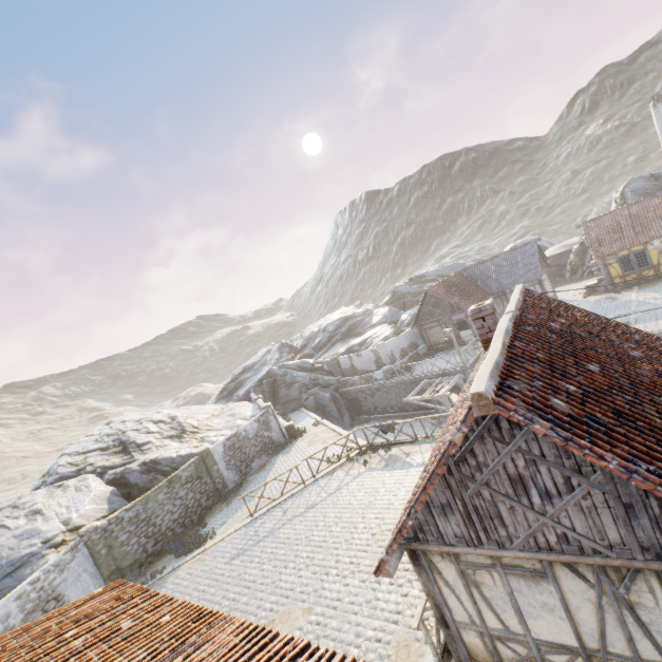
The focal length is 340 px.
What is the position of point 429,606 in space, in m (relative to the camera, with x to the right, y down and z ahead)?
(2.14, 6.03, 7.36)

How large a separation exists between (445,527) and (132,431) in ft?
92.5

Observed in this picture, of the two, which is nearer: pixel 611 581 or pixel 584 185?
pixel 611 581

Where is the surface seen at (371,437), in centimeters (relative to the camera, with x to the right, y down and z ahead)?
(333, 891, 2810)

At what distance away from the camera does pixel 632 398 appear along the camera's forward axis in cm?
529

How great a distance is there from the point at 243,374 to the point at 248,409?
40.5 ft

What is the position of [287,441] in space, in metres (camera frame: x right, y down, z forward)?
(-3.24, 8.31, 25.24)

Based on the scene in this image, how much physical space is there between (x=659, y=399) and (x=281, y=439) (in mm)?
22778

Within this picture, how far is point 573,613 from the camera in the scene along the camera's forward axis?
540cm

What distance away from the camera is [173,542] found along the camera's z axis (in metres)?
17.4

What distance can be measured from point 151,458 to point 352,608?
1696 centimetres

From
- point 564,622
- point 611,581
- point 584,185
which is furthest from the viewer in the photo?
point 584,185

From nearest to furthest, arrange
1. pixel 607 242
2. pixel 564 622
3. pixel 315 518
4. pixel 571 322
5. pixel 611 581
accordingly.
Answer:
pixel 611 581, pixel 564 622, pixel 571 322, pixel 315 518, pixel 607 242

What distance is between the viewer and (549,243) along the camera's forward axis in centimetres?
5101

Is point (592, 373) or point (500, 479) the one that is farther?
point (592, 373)

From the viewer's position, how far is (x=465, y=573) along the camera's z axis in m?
6.29

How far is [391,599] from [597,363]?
26.0ft

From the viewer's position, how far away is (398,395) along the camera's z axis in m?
29.3

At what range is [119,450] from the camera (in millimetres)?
25281

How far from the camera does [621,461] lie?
3692 mm

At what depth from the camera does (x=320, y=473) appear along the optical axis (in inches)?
707

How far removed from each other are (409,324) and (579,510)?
3876cm

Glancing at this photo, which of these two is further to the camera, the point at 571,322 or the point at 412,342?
the point at 412,342
